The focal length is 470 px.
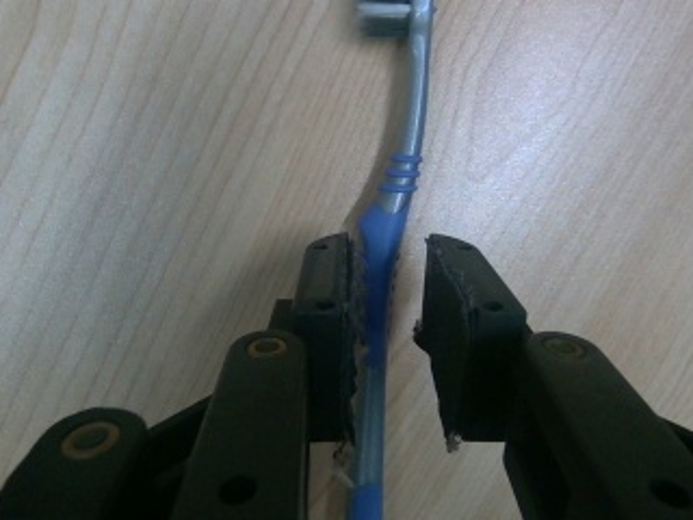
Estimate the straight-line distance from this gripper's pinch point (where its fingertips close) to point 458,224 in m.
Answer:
0.027

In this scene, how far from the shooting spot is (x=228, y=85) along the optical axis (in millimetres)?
112

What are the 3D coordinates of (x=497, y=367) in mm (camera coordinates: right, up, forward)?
(24, -17, 75)

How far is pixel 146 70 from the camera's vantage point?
0.111 meters

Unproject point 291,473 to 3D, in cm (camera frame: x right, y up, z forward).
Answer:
(-0.6, -2.3, 4.9)

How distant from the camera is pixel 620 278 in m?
0.126

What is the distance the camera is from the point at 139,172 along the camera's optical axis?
11.3 centimetres

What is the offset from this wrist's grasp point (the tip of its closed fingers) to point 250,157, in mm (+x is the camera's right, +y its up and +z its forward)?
(-33, 33, 1)

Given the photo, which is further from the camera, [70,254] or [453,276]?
[70,254]

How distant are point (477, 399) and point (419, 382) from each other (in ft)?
0.163

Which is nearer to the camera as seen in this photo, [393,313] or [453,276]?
[453,276]

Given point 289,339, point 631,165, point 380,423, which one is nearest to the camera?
point 289,339

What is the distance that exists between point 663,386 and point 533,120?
3.26 inches

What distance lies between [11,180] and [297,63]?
74 millimetres

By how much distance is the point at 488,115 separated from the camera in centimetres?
11.8

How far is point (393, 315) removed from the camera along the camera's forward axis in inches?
4.52

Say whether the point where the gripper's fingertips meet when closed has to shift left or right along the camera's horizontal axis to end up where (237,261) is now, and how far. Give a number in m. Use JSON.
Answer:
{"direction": "left", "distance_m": 0.036}

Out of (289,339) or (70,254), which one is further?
(70,254)

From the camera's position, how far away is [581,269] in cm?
12.5

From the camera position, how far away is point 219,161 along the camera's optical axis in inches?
4.51

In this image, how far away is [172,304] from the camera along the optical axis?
0.118 metres

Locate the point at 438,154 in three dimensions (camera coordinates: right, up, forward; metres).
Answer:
(0.023, 0.026, 0.118)

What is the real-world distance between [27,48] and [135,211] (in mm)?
44

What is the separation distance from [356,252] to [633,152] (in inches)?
3.14

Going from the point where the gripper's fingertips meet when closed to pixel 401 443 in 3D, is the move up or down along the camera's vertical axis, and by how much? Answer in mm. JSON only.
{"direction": "down", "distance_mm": 42}

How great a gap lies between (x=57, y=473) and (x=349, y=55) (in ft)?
0.333

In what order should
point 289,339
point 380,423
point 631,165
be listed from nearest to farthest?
point 289,339 → point 380,423 → point 631,165
